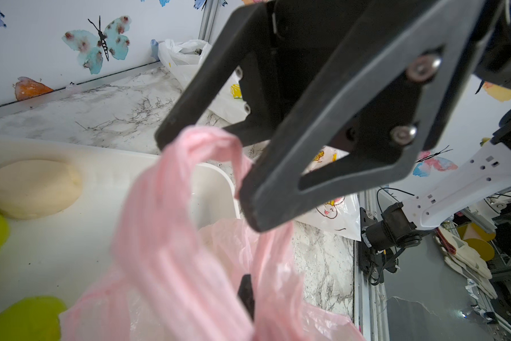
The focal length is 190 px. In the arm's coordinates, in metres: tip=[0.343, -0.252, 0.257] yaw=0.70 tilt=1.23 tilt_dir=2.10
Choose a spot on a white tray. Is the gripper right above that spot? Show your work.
White tray: pixel (53, 257)
Spot straight below the gripper: (176, 327)
Offset right in the picture ≈ -0.168 m
Offset up in the picture ≈ 0.062 m
Picture right, in the arm's axes = (cos(yaw), sin(yaw)) = (cos(0.70), sin(0.70)) = (0.765, 0.644)
Picture up, in the arm's axes = (-sin(yaw), cos(yaw)) = (-0.644, 0.765)
Move = offset right × picture right + offset up × picture up = -0.168 × (0.765, 0.644) + 0.062 × (-0.644, 0.765) = (-0.168, -0.061) m
Target = tip + move = (0.343, -0.252) + (-0.168, -0.061) = (0.175, -0.313) m
Distance to move = √((-0.168)² + (-0.061)²) = 0.179 m
Lined up (within 0.02 m)? 0.179 ≥ 0.02, so no
